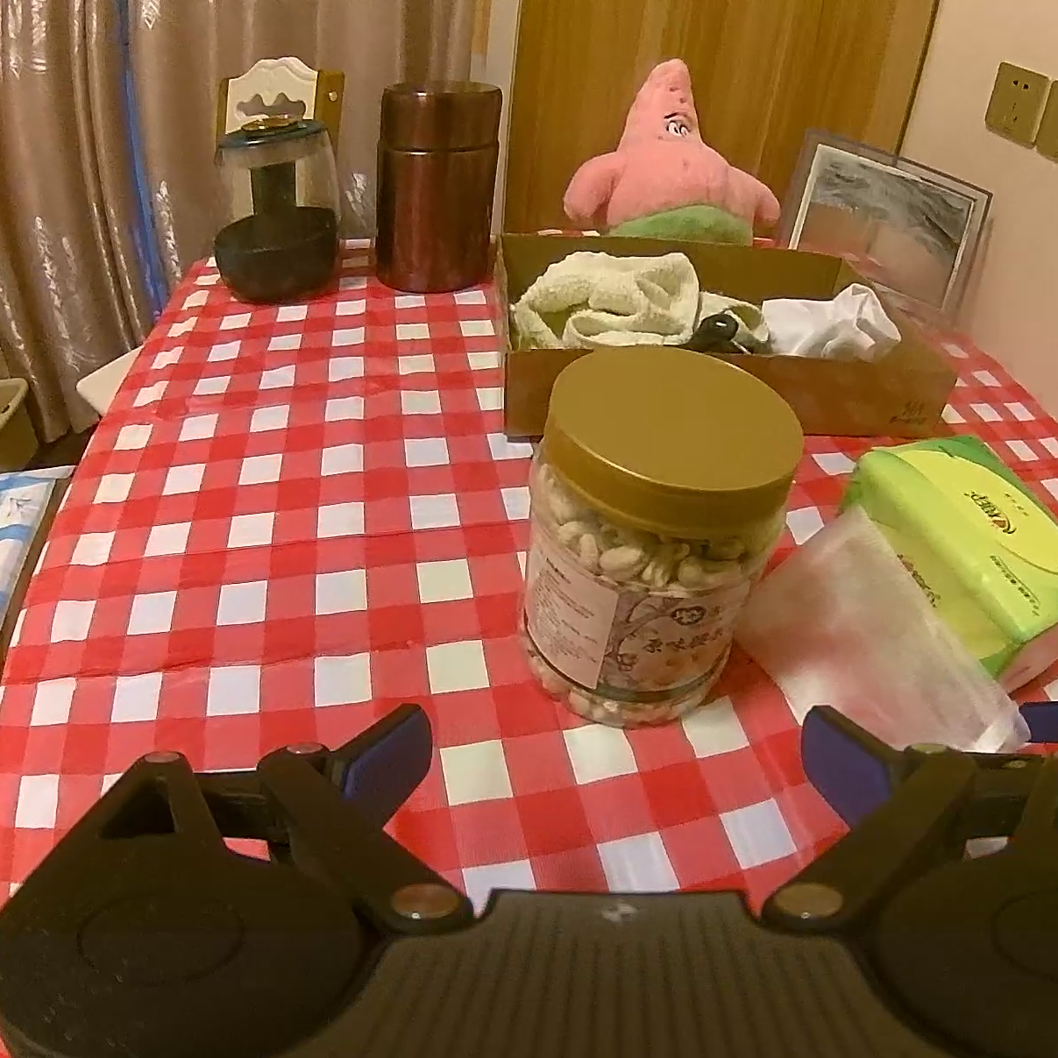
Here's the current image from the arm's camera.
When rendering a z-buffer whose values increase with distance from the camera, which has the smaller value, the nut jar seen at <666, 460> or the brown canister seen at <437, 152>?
the nut jar
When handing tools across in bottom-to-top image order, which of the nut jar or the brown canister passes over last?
the brown canister
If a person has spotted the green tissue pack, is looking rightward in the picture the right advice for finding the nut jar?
no
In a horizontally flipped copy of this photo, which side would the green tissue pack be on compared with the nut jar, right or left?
left
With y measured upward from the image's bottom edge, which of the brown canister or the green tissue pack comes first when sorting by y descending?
the brown canister
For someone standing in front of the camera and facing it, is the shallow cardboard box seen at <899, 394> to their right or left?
left
